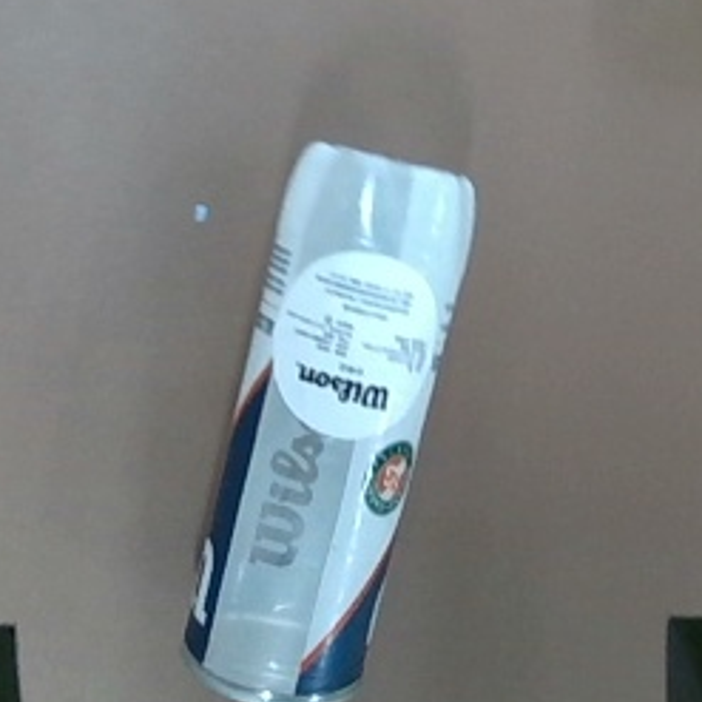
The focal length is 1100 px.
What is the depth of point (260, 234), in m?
0.462
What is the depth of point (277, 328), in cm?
41.3
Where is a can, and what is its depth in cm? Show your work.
Position in the image: (373, 231)
Opposite edges: (233, 410), (418, 454)
Size in pixels = sqrt((418 - 233)**2 + (454 - 410)**2) = 190 px
Actual size ~ 7.3 cm
Distance = focal length * actual size / size in pixels = 1100 * 7.3 / 190 = 42.3 cm
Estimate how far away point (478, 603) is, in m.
0.503
